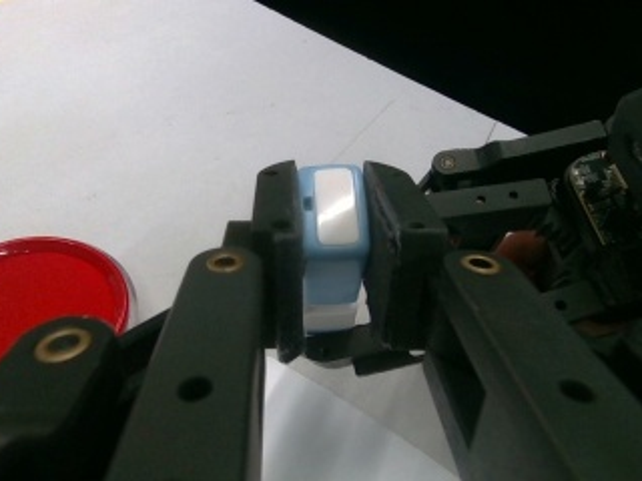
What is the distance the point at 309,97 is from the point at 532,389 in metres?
0.35

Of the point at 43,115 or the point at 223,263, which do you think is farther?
the point at 43,115

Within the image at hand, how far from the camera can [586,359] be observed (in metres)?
0.06

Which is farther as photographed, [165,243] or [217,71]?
[217,71]

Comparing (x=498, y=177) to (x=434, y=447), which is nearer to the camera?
(x=498, y=177)

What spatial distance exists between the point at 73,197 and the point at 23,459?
217 mm

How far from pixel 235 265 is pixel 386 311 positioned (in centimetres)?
3.3

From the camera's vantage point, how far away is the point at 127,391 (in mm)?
65

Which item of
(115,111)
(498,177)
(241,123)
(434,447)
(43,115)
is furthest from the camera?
(241,123)

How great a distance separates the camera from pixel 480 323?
6.5 centimetres

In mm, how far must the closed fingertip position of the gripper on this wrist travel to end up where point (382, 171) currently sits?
20

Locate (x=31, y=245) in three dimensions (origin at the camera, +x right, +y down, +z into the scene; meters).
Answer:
(-0.128, 0.002, 0.185)

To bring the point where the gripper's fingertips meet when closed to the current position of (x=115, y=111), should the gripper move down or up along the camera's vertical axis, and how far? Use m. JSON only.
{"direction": "up", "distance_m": 0.082}

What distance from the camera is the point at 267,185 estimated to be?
0.10 metres

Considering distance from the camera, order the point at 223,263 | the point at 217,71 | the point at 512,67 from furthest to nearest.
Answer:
1. the point at 512,67
2. the point at 217,71
3. the point at 223,263

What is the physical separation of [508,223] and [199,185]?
0.589 feet

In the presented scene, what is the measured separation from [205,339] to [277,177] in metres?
0.05

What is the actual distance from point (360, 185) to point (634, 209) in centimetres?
8.5

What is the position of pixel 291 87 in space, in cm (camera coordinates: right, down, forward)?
(-2.5, -13.1, 37.1)

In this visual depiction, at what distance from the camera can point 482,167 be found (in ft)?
0.49

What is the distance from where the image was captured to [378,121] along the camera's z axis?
1.227ft

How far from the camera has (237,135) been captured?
1.005ft

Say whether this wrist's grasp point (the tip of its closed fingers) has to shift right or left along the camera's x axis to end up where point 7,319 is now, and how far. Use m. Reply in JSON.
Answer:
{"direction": "left", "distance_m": 0.123}

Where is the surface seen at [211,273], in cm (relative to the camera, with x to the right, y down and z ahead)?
(-1.9, 0.6, 7.5)

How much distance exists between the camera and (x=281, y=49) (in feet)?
1.36

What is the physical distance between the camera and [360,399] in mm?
202

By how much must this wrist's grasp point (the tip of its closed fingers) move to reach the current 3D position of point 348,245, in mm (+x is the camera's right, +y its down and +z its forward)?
(7, 6, -9)
